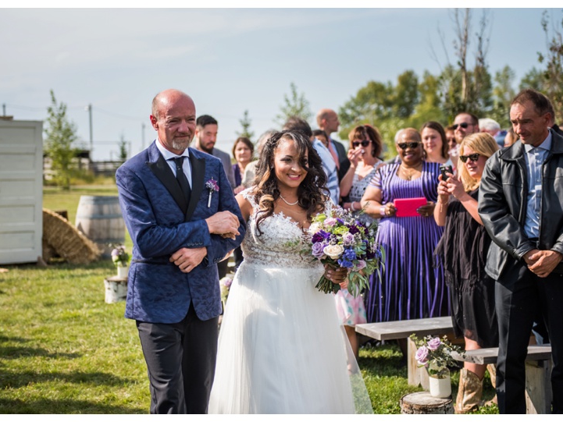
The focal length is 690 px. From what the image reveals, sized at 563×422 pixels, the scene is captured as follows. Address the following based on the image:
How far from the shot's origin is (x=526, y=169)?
4509mm

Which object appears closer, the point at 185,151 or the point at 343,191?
the point at 185,151

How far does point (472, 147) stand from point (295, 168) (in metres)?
1.63

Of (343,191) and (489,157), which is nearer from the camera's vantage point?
(489,157)

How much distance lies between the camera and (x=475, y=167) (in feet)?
17.5

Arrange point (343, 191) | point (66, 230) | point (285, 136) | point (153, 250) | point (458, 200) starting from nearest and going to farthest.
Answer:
point (153, 250)
point (285, 136)
point (458, 200)
point (343, 191)
point (66, 230)

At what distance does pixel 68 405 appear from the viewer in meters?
5.44

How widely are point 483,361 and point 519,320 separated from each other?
0.42 metres

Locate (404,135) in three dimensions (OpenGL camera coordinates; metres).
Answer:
(1.17, 0.72, -6.55)

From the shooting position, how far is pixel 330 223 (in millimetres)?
4262

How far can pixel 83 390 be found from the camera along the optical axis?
579 centimetres

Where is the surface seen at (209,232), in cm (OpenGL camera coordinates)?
(-40, -12, -387)

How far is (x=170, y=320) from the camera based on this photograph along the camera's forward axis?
379cm

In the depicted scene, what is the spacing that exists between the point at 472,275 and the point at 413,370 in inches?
43.0

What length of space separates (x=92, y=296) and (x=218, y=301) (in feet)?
21.1

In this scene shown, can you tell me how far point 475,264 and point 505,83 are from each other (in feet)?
210

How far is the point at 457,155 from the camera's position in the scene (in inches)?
303

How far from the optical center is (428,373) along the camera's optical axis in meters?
5.26

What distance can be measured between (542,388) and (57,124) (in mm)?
35232

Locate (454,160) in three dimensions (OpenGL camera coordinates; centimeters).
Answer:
(186, 55, -749)

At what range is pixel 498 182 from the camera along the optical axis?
4613mm

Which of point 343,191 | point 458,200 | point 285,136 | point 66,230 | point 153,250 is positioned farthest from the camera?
point 66,230

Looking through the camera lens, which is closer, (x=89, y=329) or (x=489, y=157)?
(x=489, y=157)
